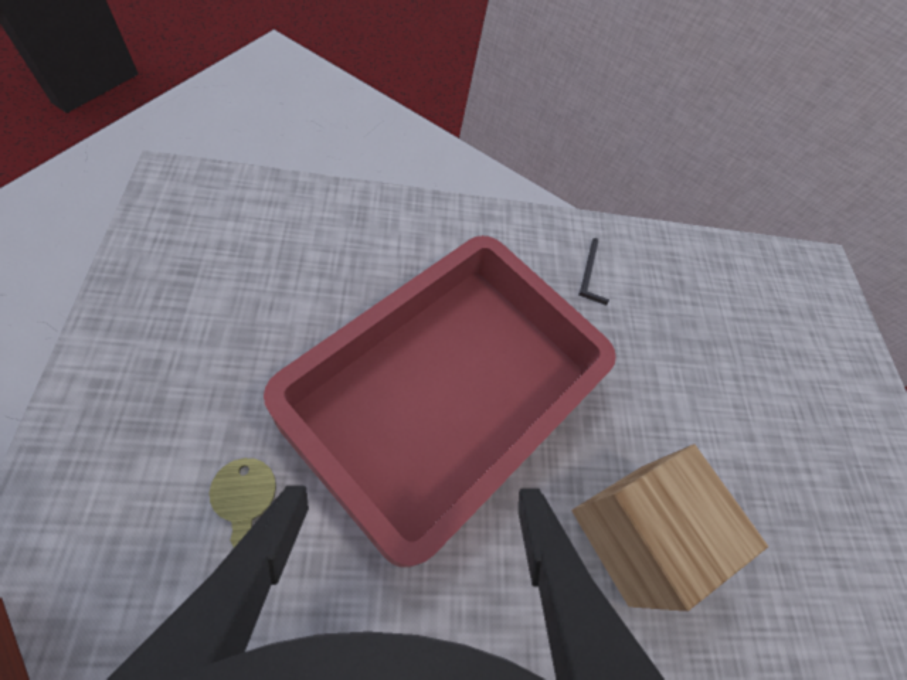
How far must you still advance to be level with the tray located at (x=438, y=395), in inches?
3.0 inches
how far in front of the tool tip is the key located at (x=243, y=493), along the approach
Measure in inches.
1.4 inches
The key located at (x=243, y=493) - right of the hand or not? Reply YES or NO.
NO
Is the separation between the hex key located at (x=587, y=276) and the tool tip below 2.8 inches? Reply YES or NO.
NO
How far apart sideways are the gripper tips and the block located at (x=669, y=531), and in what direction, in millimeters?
right 87 millimeters
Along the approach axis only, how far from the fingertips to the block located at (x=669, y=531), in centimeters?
1.5 centimeters
